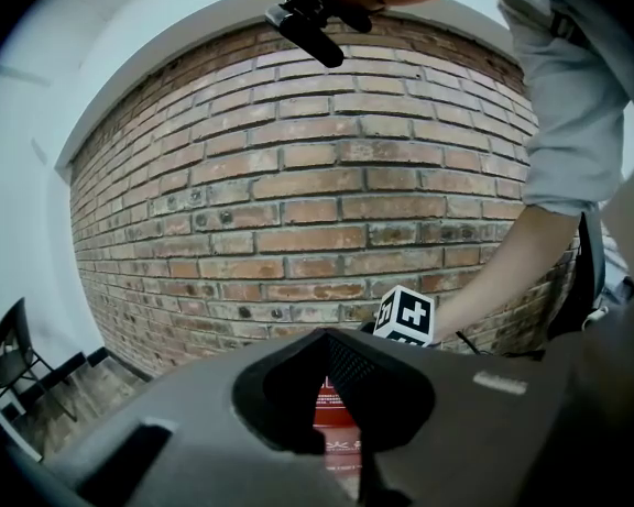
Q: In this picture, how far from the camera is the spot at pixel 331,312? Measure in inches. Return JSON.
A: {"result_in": 15.0}
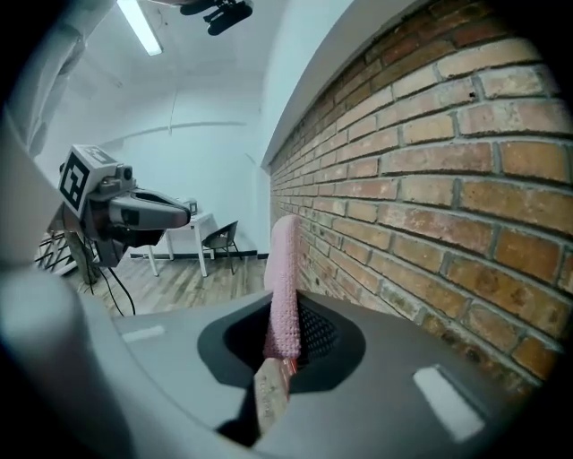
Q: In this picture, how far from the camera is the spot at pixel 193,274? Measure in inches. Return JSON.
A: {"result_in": 62.5}
